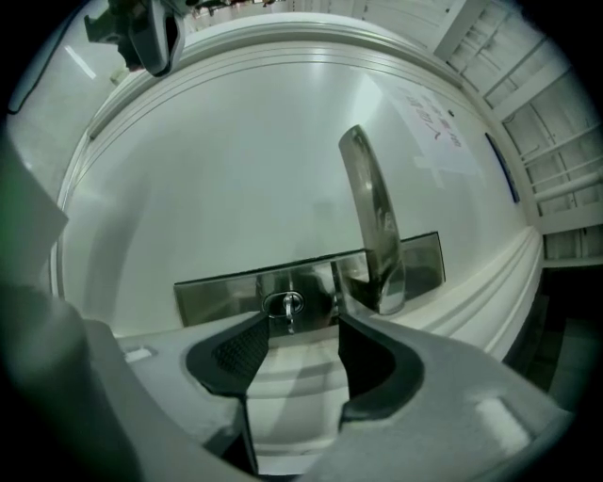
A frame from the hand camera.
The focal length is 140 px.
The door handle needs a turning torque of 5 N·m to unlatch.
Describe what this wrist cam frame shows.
A fisheye view of a gripper with black-padded jaws in front of a white door that has a shiny metal lever handle and plate, with a paper sign stuck on it.
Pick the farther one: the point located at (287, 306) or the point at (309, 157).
the point at (309, 157)
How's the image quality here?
Soft and a bit blurry, dark corners
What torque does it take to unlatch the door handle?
5 N·m
